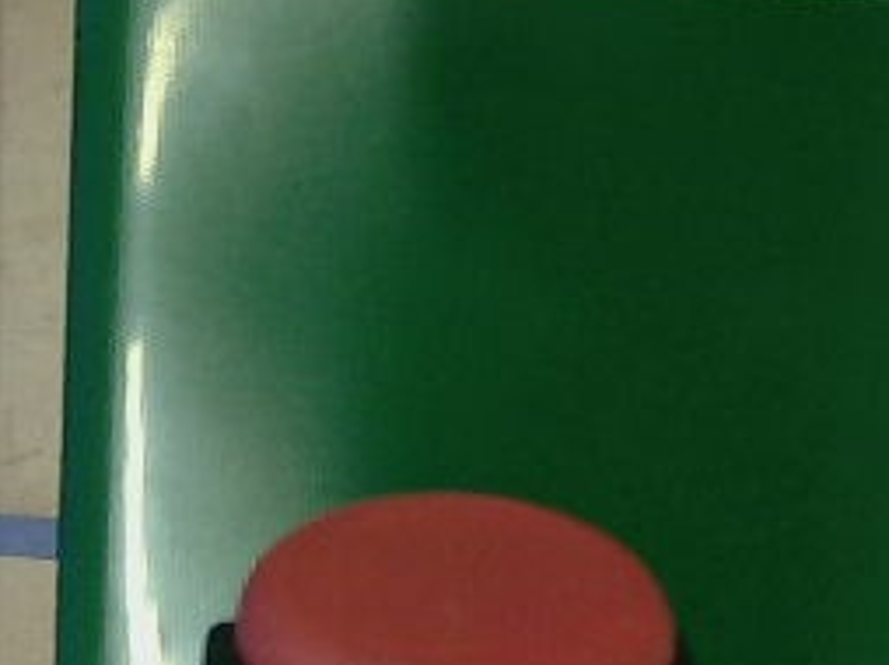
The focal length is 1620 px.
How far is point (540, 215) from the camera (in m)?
0.281
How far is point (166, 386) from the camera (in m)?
0.290
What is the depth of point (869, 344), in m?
0.282
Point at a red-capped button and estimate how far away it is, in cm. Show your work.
Position in the image: (460, 628)
Opposite edges: (239, 630), (673, 630)
Apparent span = 673 − 239 = 434 px
True span ≈ 3.9 cm
Distance from the camera = focal length × true span / apparent span = 1620 × 3.9 / 434 = 14.6 cm
